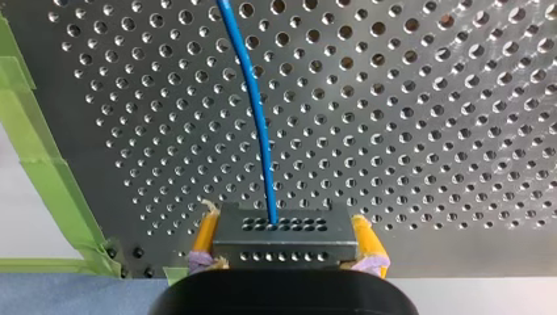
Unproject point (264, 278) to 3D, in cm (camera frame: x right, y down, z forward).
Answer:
(-0.3, 2.3, 8.2)

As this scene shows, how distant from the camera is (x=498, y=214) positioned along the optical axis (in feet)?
1.06

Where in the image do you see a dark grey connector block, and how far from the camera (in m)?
(285,243), 0.113 m

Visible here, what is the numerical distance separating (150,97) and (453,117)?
0.715ft

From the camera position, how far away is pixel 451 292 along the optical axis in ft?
1.32

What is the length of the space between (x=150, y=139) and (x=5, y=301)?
0.37m

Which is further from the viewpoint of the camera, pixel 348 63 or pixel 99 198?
pixel 99 198

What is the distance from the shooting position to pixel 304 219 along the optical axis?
122 millimetres

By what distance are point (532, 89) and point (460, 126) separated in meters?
0.05

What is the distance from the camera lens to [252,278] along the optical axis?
8.2cm

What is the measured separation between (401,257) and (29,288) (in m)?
0.45

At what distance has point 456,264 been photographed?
1.186 ft

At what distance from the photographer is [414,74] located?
10.30 inches

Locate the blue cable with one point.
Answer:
(259, 112)

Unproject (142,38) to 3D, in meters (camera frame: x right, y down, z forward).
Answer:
(-0.092, -0.087, 0.267)

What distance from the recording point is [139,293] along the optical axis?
1.651 feet

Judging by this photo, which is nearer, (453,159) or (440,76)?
(440,76)

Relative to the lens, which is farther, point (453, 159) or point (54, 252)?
point (54, 252)

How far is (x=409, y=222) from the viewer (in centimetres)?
33.8
